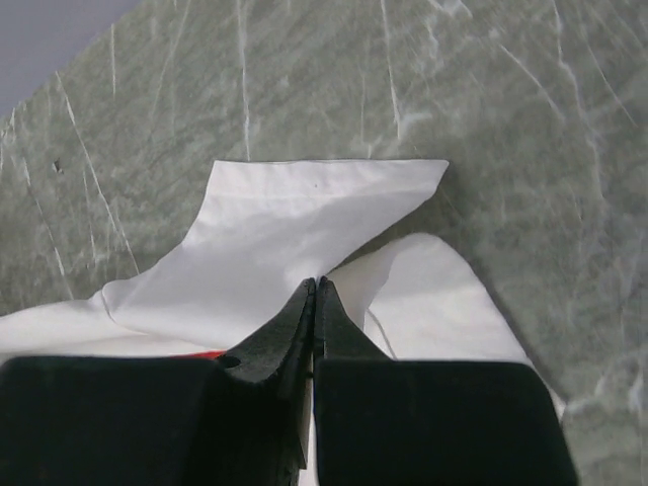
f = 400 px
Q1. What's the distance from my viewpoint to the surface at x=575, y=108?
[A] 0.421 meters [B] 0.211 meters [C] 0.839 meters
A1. B

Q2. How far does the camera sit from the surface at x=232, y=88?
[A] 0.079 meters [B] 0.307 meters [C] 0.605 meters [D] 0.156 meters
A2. B

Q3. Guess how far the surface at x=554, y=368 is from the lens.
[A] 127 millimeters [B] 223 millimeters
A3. B

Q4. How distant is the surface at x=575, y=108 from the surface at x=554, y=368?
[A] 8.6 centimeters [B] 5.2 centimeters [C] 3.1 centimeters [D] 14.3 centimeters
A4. D

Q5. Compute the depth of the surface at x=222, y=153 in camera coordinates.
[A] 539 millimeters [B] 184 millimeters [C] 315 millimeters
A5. C

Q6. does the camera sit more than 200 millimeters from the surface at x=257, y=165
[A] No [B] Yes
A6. B

